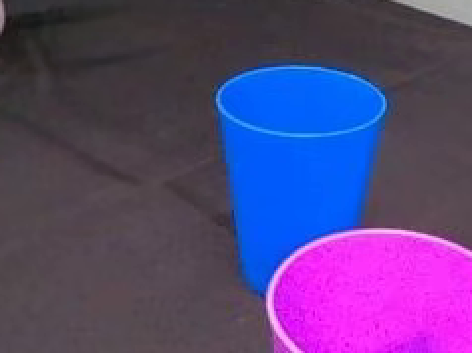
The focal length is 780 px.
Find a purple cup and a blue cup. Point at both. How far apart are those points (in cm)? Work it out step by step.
Purple cup: at (397, 328), depth ≈ 23.5 cm
Blue cup: at (296, 189), depth ≈ 28.1 cm
Difference across the image ≈ 5.4 cm
Depth difference = 28.1 − 23.5 = 4.6 cm
Distance = √(difference across the image² + depth difference²) = √(5.4² + 4.6²) = 7.1 cm
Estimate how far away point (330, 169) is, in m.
0.278
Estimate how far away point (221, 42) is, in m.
0.569
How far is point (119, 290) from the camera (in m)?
0.319
